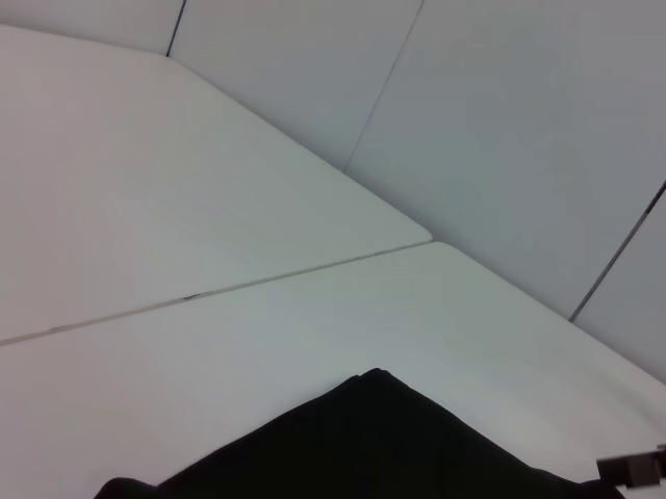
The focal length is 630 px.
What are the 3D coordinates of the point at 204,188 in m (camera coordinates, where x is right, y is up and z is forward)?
(-0.129, 0.069, 0.674)

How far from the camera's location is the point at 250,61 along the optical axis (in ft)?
3.365

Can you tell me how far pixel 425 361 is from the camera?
1.829 feet

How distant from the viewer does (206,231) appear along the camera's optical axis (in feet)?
1.934

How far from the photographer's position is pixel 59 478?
11.88 inches

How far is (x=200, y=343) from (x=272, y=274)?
14.7 centimetres

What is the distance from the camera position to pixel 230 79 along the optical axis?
3.451 feet

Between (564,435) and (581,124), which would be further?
(581,124)

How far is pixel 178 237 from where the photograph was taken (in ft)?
1.825

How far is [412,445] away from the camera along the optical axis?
0.426 meters

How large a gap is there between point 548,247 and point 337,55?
41.3 centimetres

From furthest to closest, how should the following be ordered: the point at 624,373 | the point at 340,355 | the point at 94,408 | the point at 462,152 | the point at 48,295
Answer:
1. the point at 462,152
2. the point at 624,373
3. the point at 340,355
4. the point at 48,295
5. the point at 94,408

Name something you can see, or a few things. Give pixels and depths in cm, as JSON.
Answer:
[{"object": "black shirt", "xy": [385, 448], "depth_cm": 41.2}]

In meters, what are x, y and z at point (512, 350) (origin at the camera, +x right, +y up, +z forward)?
(0.192, -0.101, 0.658)

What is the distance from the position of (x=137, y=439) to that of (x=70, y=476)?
44 mm

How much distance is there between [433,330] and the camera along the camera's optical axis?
62.0cm

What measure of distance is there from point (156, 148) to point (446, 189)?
40.0 cm
